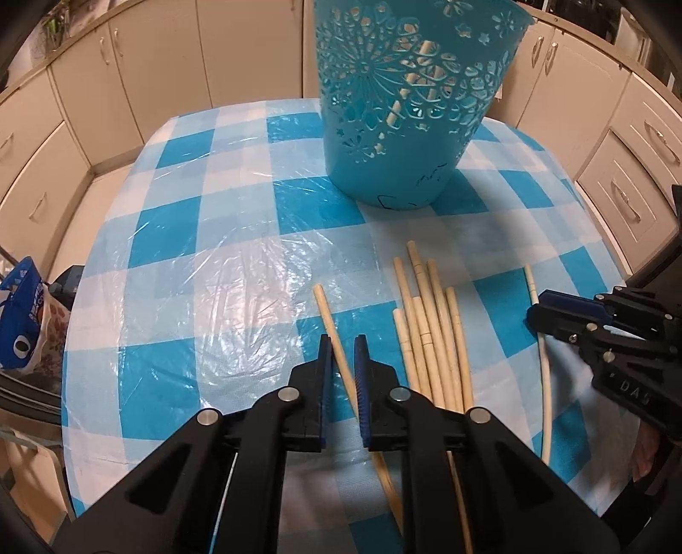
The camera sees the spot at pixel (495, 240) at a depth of 177 millimetres.
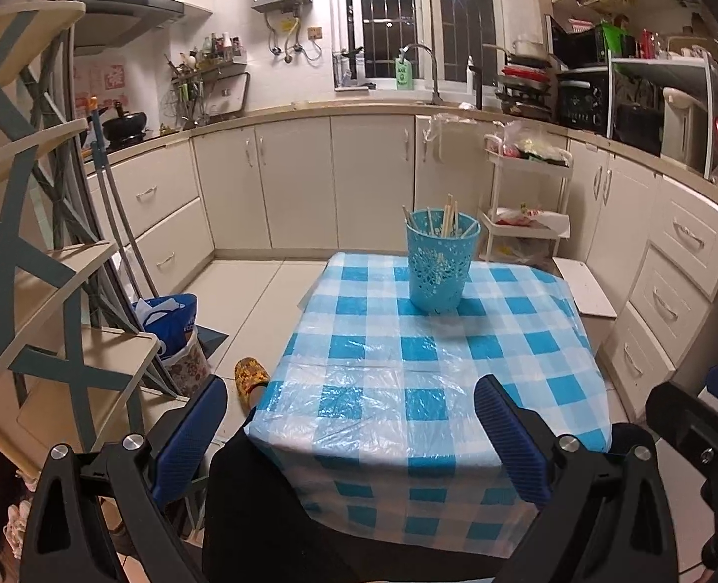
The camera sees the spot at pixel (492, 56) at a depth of 1368 millimetres.
